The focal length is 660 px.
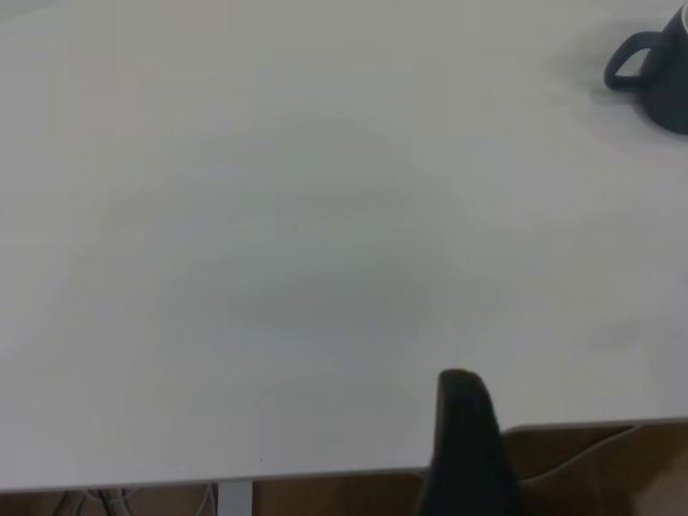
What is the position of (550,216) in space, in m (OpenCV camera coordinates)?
(0.162, -0.040, 0.536)

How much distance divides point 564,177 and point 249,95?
0.926 feet

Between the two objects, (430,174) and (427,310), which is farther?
(430,174)

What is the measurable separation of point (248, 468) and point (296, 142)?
0.892 ft

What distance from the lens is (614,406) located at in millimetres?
472

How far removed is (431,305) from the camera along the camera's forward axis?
504 mm

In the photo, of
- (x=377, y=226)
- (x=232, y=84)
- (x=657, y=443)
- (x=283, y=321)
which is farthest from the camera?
(x=657, y=443)

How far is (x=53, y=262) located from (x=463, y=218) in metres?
0.33

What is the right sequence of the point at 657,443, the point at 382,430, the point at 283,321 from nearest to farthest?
the point at 382,430, the point at 283,321, the point at 657,443

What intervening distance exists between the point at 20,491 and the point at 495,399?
0.34 m

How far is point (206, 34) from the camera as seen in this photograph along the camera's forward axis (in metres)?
0.62

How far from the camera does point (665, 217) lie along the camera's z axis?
0.53 metres

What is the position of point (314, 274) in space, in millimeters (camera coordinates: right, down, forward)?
(-29, 7, 516)

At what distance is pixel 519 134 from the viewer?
1.868 feet

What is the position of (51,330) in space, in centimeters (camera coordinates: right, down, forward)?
(-22.5, 4.9, 49.9)

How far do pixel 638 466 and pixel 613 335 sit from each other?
995 mm

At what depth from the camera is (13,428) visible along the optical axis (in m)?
0.47

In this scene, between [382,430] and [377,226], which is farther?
[377,226]

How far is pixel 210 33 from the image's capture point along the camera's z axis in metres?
0.62

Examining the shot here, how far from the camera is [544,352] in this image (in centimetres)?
48.8

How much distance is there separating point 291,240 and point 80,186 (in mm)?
185

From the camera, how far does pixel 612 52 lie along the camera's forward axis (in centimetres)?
60.6

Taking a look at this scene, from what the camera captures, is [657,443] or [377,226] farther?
[657,443]
